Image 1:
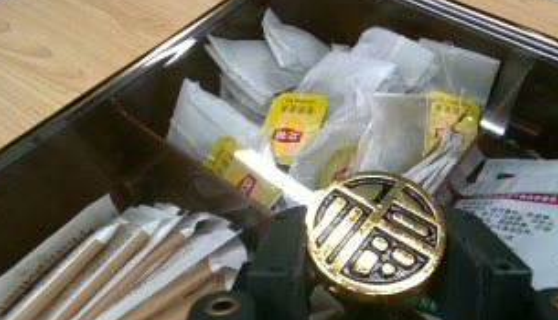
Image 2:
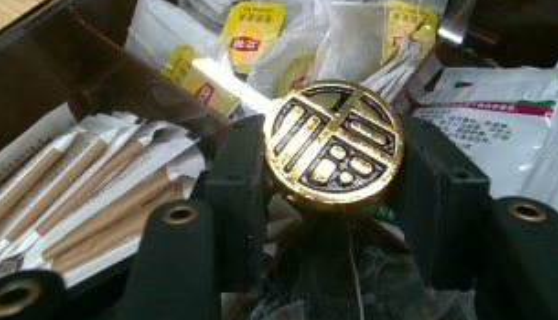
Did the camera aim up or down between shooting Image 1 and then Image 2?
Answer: down
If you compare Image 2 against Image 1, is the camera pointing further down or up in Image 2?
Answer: down
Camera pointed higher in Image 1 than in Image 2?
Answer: yes
